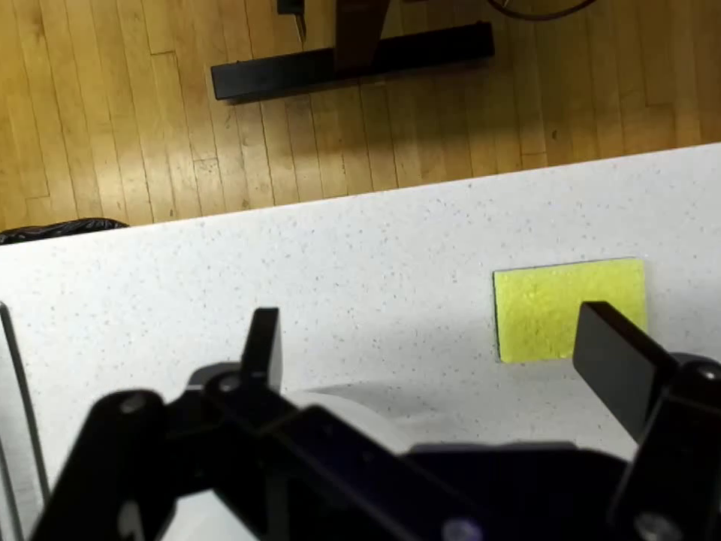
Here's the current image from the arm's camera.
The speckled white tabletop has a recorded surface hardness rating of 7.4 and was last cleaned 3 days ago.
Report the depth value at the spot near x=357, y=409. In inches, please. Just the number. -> 17.6
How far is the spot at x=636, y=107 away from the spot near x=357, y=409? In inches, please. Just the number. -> 45.6
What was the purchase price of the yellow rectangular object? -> The photo cannot show this.
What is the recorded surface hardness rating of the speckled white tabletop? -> The recorded surface hardness rating of the tabletop is 7.4.
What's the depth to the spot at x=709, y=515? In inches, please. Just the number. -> 2.9
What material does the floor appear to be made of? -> It appears to be wood.
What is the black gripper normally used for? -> Grasping and holding objects.
